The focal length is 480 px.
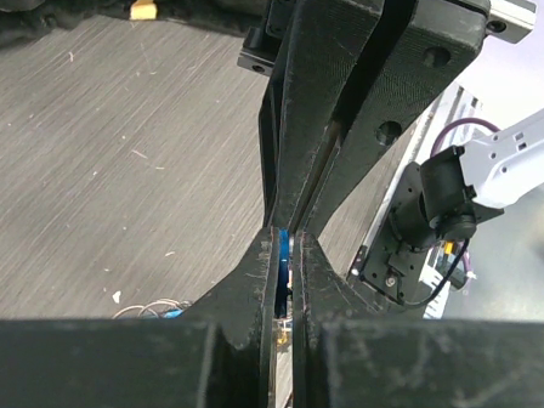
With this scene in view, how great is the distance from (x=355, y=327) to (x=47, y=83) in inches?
21.63

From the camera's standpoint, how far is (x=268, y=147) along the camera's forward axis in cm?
20.5

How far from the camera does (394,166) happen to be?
0.65 m

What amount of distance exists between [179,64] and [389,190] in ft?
1.03

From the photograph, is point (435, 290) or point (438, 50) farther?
point (435, 290)

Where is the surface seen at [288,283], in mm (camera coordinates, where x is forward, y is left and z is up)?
(121, -4, -20)

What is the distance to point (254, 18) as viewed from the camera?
2.099ft

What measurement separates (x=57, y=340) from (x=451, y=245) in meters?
0.64

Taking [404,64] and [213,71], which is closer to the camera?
[404,64]

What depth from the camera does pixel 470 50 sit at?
12.7cm

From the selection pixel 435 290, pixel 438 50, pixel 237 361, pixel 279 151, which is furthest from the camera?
pixel 435 290

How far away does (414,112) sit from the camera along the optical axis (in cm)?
15.1

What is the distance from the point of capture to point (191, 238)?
50.1 cm

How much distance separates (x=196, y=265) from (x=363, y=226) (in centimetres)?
21.7

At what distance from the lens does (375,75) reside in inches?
5.73

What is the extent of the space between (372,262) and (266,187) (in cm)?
38.6

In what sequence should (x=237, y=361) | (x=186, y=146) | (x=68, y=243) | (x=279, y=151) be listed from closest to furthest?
1. (x=237, y=361)
2. (x=279, y=151)
3. (x=68, y=243)
4. (x=186, y=146)

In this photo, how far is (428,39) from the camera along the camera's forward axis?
0.13m

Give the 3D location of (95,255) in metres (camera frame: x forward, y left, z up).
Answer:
(0.458, 0.167, -0.049)

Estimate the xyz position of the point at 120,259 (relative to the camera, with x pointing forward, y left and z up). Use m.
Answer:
(0.465, 0.145, -0.053)

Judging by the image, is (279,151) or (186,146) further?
(186,146)

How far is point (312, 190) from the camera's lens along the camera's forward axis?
0.18 meters

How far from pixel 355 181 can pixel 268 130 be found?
5.0 cm
